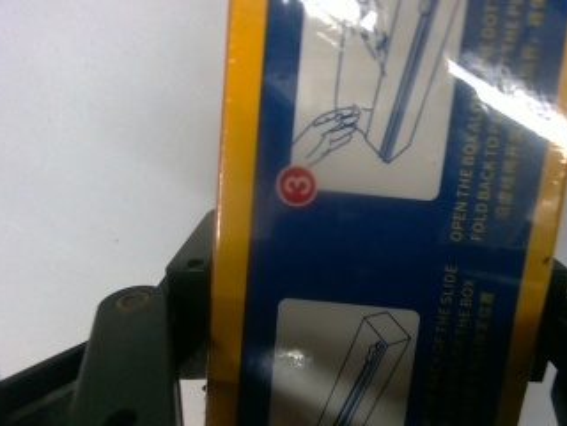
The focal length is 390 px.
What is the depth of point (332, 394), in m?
0.073
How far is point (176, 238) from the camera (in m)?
0.120
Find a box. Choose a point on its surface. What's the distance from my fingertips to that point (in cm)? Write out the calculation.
Where the fingertips would meet: at (339, 235), depth ~ 11.2 cm
Box: at (403, 102), depth ~ 6.3 cm
Ahead = object depth - fingertip depth = 6.3 - 11.2 = -4.9 cm
Right of the fingertips ~ 0.6 cm
Down from the fingertips ~ -2.5 cm
Straight-line distance = sqrt(ahead**2 + right**2 + down**2) = sqrt((-4.9)**2 + 0.6**2 + (-2.5)**2) = 5.5 cm
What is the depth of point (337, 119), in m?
0.064
